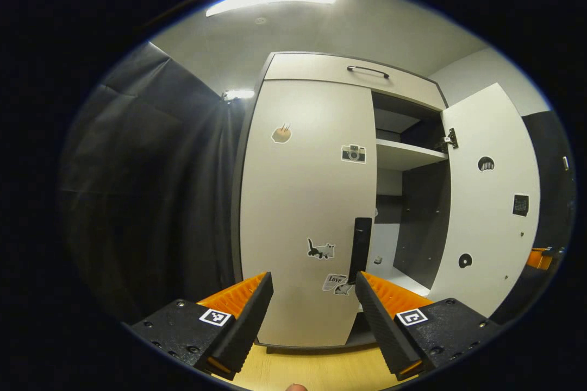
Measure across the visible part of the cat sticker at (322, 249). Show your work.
Real span ≈ 4.6 cm
Edges: (308, 247), (334, 252)
Apparent span = √((334 - 308)² + (252 - 247)²) = 26 px
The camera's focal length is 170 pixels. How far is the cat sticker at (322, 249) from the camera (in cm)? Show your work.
Distance = focal length · real span / apparent span = 170 · 4.6 / 26 = 30.1 cm
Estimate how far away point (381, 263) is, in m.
0.613
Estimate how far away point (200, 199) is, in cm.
75.6
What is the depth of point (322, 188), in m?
0.291
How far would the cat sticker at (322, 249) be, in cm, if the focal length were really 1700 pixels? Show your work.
Distance = focal length · real span / apparent span = 1700 · 4.6 / 26 = 300.8 cm
